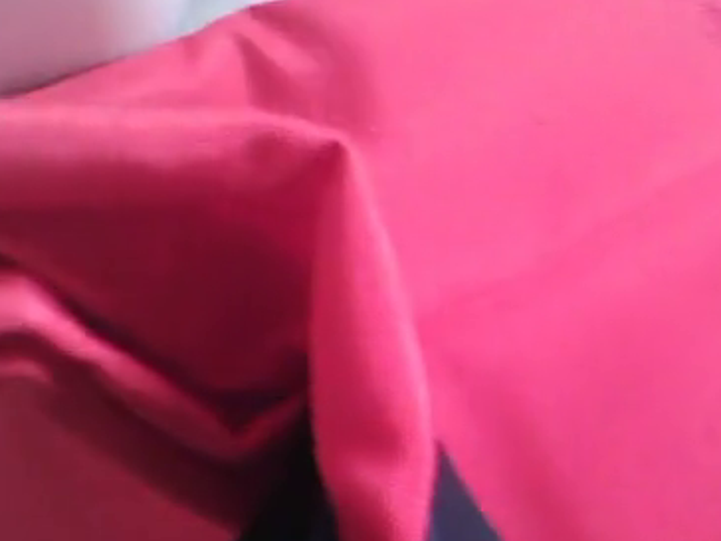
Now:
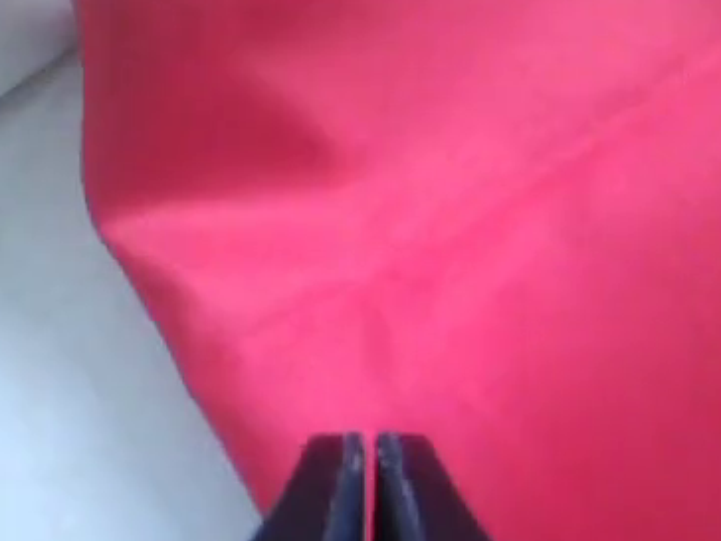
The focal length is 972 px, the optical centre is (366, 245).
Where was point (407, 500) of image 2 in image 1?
on the gripper
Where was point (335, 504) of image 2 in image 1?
on the gripper
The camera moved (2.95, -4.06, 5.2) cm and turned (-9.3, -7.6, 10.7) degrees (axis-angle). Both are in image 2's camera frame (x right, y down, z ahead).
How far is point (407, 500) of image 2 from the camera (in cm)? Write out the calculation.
Same point in image 1: it moves with the camera, so can't triangulate
Depth by eye ≈ 9.7 cm
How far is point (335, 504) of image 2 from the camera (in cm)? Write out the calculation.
Same point in image 1: it moves with the camera, so can't triangulate
Depth by eye ≈ 9.6 cm
